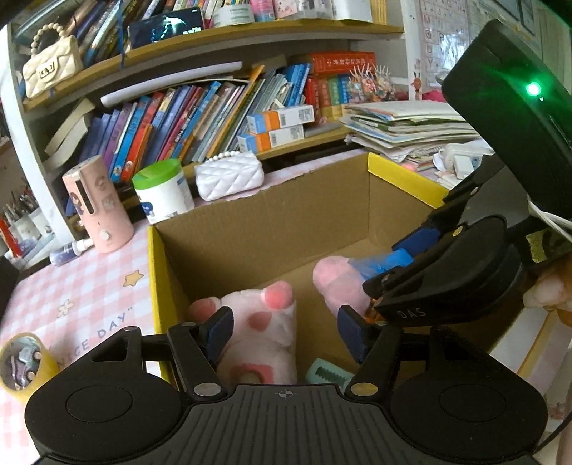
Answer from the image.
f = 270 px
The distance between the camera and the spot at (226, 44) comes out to 46.3 cm.
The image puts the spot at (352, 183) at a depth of 28.3 cm.
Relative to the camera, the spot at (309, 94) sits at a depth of 59.3 cm.
